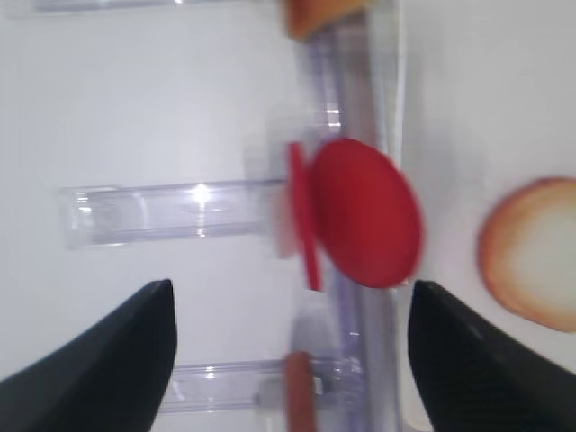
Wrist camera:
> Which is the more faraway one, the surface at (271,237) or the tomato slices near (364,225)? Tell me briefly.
The surface at (271,237) is more distant.
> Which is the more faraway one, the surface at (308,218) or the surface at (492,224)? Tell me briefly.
The surface at (492,224) is more distant.
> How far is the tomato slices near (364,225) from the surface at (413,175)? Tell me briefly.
Best guess: 87 millimeters.
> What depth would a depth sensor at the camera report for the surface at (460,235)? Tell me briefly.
Close to 288 millimeters.
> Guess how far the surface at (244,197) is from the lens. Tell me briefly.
283 millimeters, roughly.
